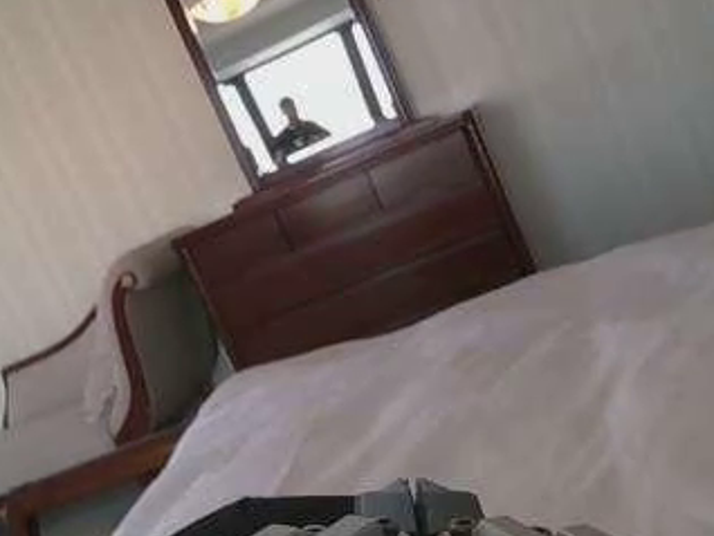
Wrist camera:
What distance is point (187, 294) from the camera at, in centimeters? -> 328.3 centimeters.
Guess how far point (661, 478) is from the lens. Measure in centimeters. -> 66.8 centimeters.
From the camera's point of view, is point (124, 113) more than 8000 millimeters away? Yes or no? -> No.
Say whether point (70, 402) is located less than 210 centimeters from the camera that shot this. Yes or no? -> No.
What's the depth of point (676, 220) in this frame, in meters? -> 3.226 meters.
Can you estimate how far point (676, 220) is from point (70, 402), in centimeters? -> 249.6 centimeters.
